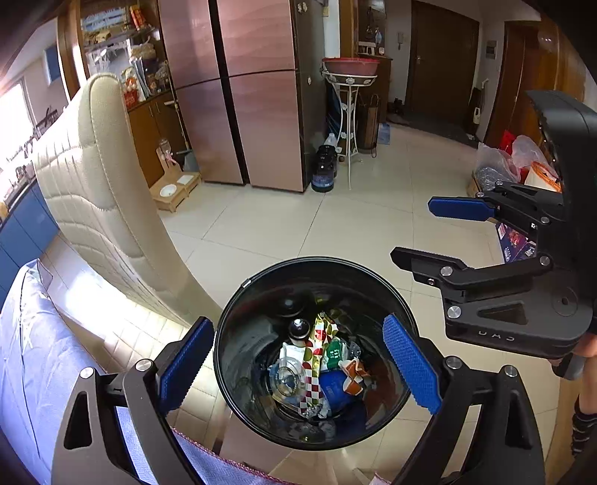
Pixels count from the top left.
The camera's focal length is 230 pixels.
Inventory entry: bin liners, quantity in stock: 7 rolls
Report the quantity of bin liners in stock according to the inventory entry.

There are 7 rolls of bin liners in stock.

Okay, how far behind the spot at (x=351, y=254) does the spot at (x=320, y=212) sit?

201 mm

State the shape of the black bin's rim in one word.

Round

Which is nearest the camera out of the black bin seen at (x=262, y=283) and the trash seen at (x=321, y=363)?

The black bin

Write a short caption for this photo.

Robot grippers in a home

Measure the trash seen at (x=321, y=363) to the black bin seen at (x=262, y=283), straight line.

181 mm

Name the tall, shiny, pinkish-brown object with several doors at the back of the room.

It is a refrigerator.

